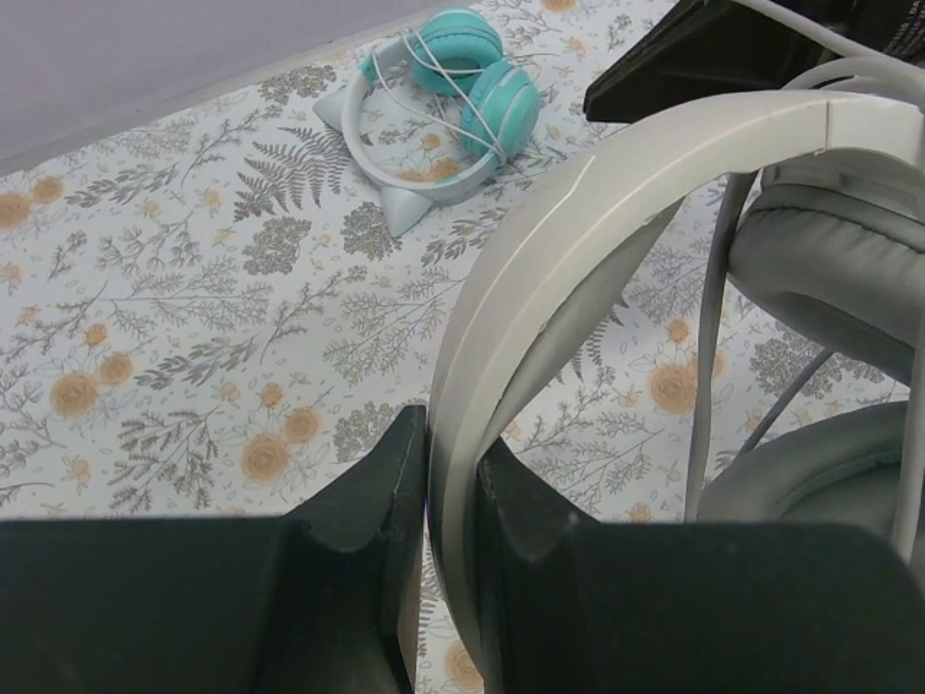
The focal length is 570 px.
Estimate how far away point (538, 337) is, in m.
0.108
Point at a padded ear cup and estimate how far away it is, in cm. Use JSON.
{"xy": [830, 260], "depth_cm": 13.6}
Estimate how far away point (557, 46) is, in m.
0.611
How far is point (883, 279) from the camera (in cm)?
12.4
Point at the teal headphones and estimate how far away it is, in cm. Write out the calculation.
Position in the image: (454, 57)
Edges: (357, 163), (514, 65)
Size in the image = √((514 − 357)² + (163 − 65)²) = 185 px
Actual size ≈ 16.9 cm
Depth = focal length × actual size / size in the image = 570 × 16.9 / 185 = 52.1 cm
